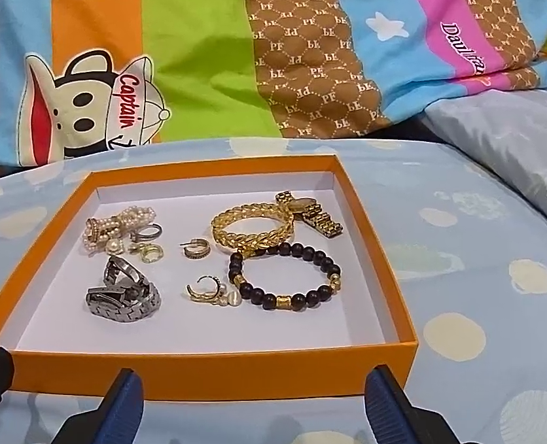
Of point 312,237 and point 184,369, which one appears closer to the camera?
point 184,369

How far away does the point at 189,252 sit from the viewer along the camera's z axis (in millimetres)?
259

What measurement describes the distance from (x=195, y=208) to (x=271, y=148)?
137mm

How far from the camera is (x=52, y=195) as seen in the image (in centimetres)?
35.5

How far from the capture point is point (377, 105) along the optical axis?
1.559 feet

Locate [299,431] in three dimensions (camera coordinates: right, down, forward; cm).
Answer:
(1.1, 8.5, 14.9)

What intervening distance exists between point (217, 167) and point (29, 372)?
0.218 metres

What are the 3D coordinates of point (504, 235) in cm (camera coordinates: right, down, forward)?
(17.7, 0.5, 27.5)

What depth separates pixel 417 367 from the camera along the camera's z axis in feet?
0.578

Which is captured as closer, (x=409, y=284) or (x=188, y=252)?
(x=409, y=284)

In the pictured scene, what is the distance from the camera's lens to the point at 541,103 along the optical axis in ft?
1.704

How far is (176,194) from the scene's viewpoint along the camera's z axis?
33.5 cm

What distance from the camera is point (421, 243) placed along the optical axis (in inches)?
10.51

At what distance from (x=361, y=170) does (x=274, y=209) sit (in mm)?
117

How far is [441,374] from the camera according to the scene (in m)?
0.171

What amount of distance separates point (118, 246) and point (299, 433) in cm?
18.2

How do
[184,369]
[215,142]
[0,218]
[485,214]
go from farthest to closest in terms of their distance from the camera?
[215,142] > [0,218] > [485,214] > [184,369]

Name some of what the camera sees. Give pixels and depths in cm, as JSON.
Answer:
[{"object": "orange tray", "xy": [186, 375], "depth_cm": 15.1}]
